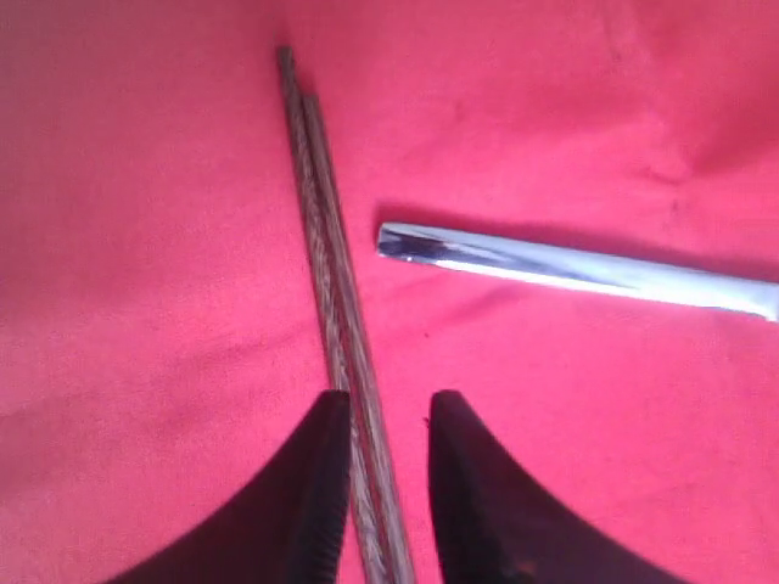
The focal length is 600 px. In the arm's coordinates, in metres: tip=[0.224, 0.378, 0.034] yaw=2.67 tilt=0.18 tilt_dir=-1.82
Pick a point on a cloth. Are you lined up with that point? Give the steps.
Cloth: at (610, 127)
Where the gripper would land: (396, 360)
Gap right in the picture: about 0.054 m
Gap up in the picture: about 0.065 m
Picture right, in the arm's axes = (cos(yaw), sin(yaw)) = (cos(2.67), sin(2.67)) = (-0.891, 0.454)
Picture up, in the arm's axes = (-sin(yaw), cos(yaw)) = (-0.454, -0.891)
Move = gap right * picture right + gap up * picture up = 0.054 * (-0.891, 0.454) + 0.065 * (-0.454, -0.891) = (-0.078, -0.033) m
Target = tip + move = (0.224, 0.378) + (-0.078, -0.033) = (0.146, 0.345) m
Distance to move = sqrt((-0.078)^2 + (-0.033)^2) = 0.085 m
Lined up (within 0.02 m)? 0.085 >= 0.02, so no
